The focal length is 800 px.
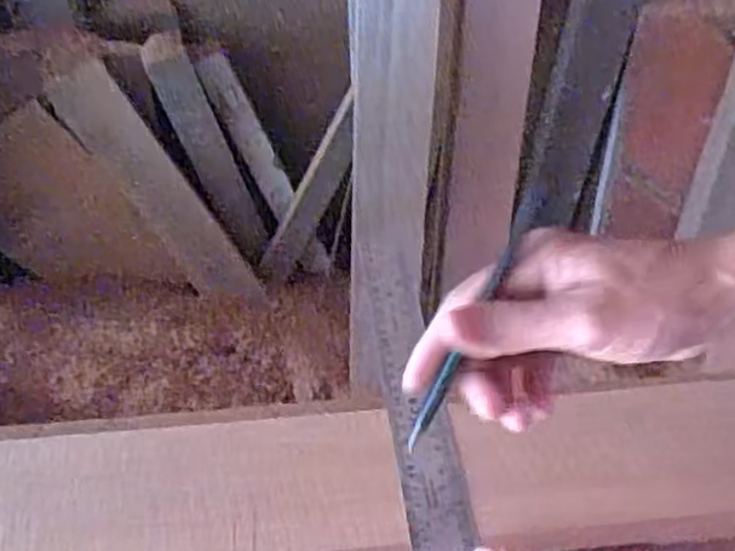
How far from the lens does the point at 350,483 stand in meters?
0.439

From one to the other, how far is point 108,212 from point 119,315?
6.83 inches

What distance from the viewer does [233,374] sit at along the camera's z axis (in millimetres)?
1327

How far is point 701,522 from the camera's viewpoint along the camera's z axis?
0.426 m

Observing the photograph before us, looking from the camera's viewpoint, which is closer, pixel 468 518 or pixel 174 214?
pixel 468 518

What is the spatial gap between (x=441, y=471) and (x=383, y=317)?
123mm

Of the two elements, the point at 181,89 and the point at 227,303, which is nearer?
the point at 181,89

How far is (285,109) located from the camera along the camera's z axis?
56.04 inches

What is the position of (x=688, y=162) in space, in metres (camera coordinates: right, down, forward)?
(0.577, -0.203, 1.444)

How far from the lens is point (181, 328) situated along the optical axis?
1334 mm

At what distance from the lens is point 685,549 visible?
42.1cm

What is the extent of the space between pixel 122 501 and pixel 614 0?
1.130 meters

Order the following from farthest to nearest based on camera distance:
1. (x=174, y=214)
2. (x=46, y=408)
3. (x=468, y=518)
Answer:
(x=174, y=214), (x=46, y=408), (x=468, y=518)

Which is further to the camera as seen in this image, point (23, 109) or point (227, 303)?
point (227, 303)

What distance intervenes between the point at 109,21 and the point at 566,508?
3.613 ft

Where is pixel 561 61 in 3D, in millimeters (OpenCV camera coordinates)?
(322, -356, 1335)

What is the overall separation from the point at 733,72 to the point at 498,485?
109.6cm

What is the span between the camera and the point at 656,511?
43.5 centimetres

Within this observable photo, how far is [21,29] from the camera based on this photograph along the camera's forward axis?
1164 millimetres

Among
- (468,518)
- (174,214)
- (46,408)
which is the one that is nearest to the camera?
(468,518)

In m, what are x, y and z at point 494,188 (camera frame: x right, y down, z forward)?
(0.229, -0.157, 1.446)

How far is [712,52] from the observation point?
1.334 meters

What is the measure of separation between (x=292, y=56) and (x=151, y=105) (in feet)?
0.867
